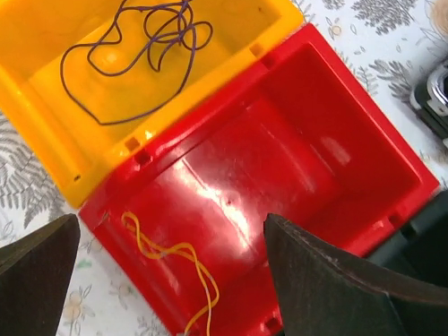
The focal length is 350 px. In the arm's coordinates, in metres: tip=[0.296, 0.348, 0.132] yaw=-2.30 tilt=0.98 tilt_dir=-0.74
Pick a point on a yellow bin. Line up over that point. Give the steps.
Yellow bin: at (61, 4)
Spot straight below the gripper: (169, 219)
Error right in the image ≈ -0.072 m
Error up in the image ≈ 0.139 m
Image right, in the arm's axes = (cos(yaw), sin(yaw)) = (cos(-2.30), sin(-2.30)) = (-0.666, -0.746)
Image up, in the arm's axes = (-sin(yaw), cos(yaw)) = (0.746, -0.666)
Move = error right × image right + error up × image up = -0.072 × (-0.666, -0.746) + 0.139 × (0.746, -0.666) = (0.152, -0.039) m
Target = tip + move = (0.296, 0.348) + (0.152, -0.039) = (0.448, 0.309) m
Length of the move = √(0.152² + (-0.039)²) = 0.157 m
Lined up to begin with (within 0.02 m)? 0.157 ≥ 0.02, so no
